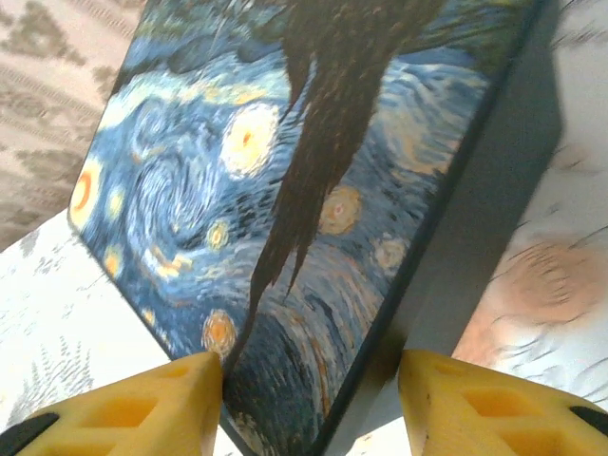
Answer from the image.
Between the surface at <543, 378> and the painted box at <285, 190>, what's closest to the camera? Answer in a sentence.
Of the surface at <543, 378> and the painted box at <285, 190>, nearest the camera position is the painted box at <285, 190>.

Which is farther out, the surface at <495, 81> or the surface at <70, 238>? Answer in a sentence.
Of the surface at <495, 81> and the surface at <70, 238>, the one sitting further away is the surface at <70, 238>.

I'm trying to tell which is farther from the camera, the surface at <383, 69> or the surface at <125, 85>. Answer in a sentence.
Depth comparison of the surface at <383, 69> and the surface at <125, 85>: the farther is the surface at <125, 85>.

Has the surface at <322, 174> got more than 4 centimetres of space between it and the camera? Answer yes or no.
yes

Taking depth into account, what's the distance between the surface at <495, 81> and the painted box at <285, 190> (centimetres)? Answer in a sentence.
The distance separating the surface at <495, 81> and the painted box at <285, 190> is roughly 5.0 centimetres.

